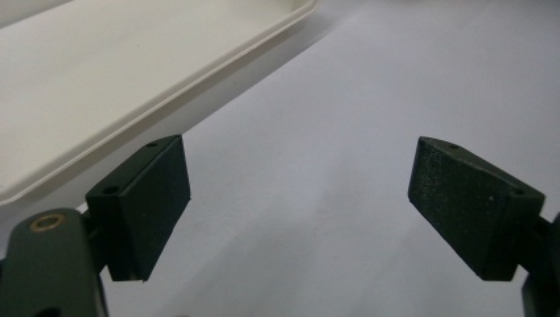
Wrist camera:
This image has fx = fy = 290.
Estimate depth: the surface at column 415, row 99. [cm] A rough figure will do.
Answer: 19 centimeters
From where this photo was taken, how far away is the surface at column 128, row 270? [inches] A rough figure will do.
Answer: 3 inches
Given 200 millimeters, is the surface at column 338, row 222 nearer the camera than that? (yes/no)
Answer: Yes
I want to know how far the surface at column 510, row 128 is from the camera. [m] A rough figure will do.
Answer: 0.18 meters
